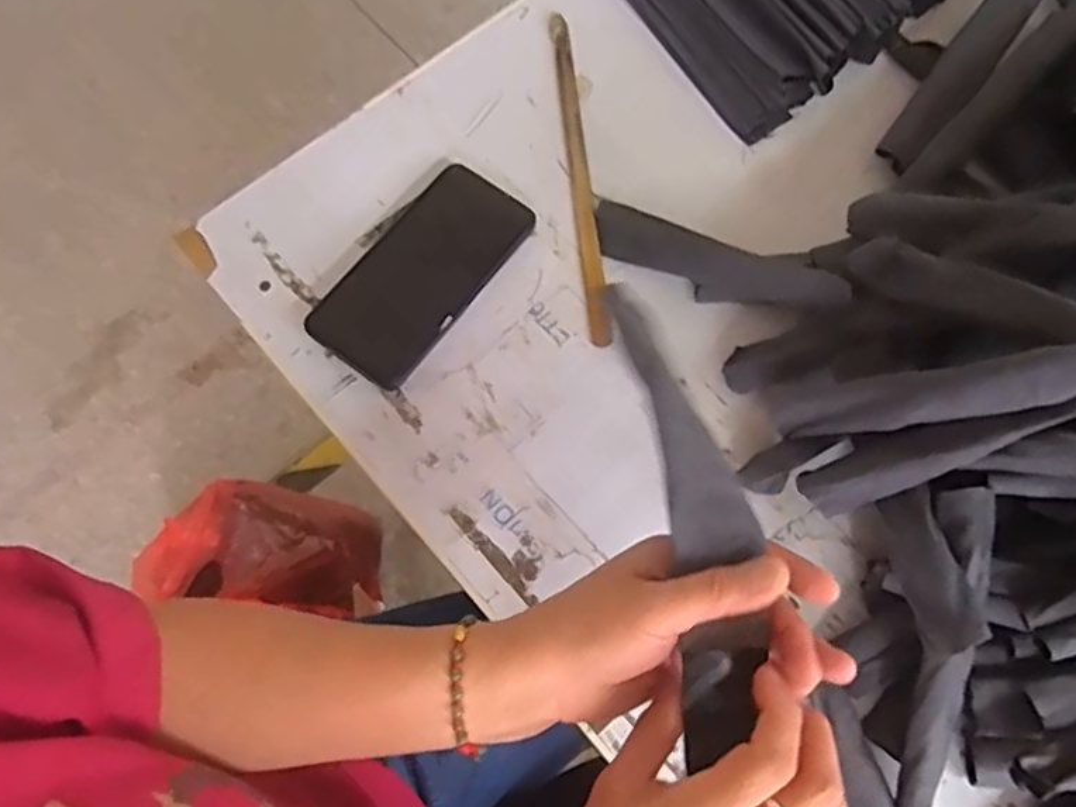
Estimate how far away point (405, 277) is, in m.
0.532
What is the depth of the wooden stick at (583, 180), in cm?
57.2
